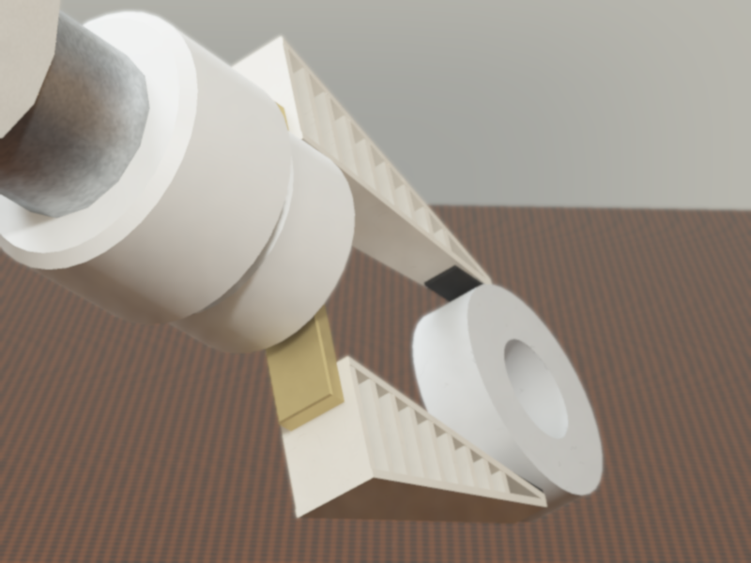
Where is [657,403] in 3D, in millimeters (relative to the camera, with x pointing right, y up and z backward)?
(370, -161, -3538)

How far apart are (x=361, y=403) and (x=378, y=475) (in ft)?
0.069

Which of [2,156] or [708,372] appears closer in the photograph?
[2,156]

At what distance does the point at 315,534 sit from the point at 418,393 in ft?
1.832

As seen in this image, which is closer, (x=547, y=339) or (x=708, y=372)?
(x=547, y=339)

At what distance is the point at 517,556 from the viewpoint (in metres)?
2.979

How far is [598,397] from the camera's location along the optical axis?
3562 millimetres

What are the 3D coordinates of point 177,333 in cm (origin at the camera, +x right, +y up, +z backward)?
(-28.1, -7.4, -383.0)

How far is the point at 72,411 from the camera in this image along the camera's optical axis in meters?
3.469

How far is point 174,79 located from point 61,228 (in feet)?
0.145

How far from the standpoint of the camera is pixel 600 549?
3.006m

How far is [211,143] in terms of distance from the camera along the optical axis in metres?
0.631

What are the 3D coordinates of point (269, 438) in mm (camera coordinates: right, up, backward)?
(-132, -197, -3372)

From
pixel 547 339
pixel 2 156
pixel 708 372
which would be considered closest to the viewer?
pixel 2 156

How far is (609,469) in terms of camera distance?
3275mm

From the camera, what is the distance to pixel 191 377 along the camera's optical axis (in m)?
3.622

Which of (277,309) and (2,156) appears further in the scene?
(277,309)

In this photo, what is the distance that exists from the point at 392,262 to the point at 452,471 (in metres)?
0.088

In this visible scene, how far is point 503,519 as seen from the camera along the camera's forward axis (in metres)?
0.749

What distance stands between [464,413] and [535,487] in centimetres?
2.9

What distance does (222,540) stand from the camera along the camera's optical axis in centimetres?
301.7

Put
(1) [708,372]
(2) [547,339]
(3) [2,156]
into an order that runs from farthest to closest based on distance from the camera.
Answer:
(1) [708,372] > (2) [547,339] > (3) [2,156]

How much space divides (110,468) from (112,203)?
264.7 cm
